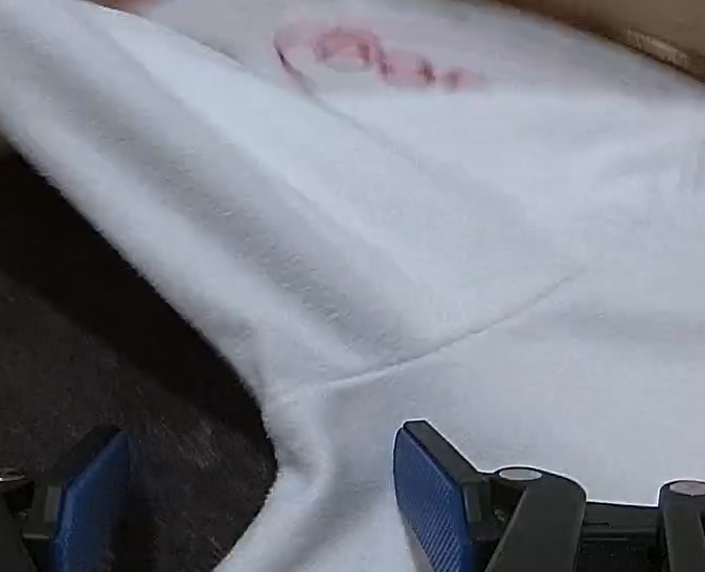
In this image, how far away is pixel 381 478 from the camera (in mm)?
156

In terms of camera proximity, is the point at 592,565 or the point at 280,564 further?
the point at 280,564

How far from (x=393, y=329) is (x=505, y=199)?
0.075 m

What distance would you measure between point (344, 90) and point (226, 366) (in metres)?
0.141

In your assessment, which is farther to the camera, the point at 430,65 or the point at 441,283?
the point at 430,65

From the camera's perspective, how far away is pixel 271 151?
20.9 centimetres

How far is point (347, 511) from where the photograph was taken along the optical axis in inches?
5.97

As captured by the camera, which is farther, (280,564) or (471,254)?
(471,254)

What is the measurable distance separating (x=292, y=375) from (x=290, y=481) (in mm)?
23

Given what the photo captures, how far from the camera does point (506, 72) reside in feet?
1.024

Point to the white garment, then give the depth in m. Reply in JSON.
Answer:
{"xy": [634, 295], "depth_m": 0.213}

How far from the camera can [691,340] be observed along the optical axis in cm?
20.1

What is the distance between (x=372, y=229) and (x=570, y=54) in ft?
0.605

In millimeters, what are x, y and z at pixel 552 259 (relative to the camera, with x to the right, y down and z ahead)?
(55, -7, 211)

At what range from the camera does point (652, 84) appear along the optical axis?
1.034ft

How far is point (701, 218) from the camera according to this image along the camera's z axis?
0.238 metres

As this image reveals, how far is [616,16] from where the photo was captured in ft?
1.106

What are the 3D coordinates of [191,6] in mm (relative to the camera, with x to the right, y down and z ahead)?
(-73, -131, 347)
